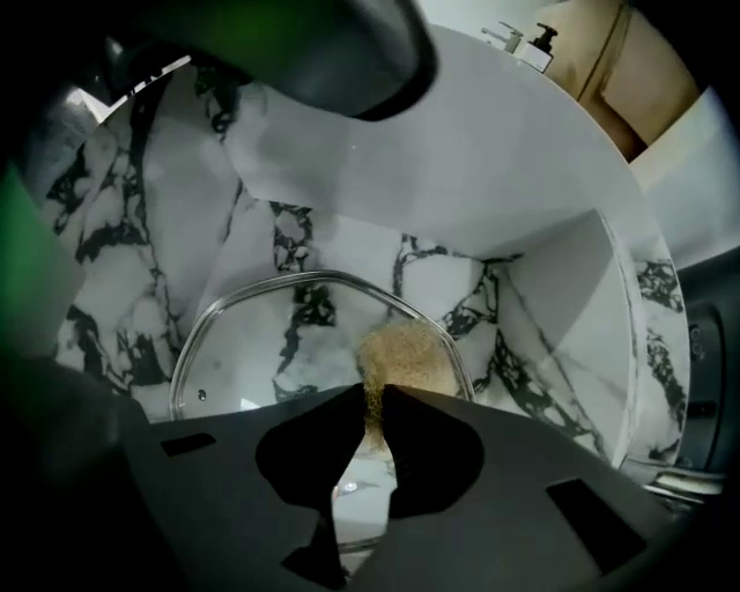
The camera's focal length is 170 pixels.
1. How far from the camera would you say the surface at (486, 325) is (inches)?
Roughly 6.9 in.
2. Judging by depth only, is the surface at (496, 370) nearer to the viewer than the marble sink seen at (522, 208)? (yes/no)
No
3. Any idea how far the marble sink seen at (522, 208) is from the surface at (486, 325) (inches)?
Best guess: 4.9 in.
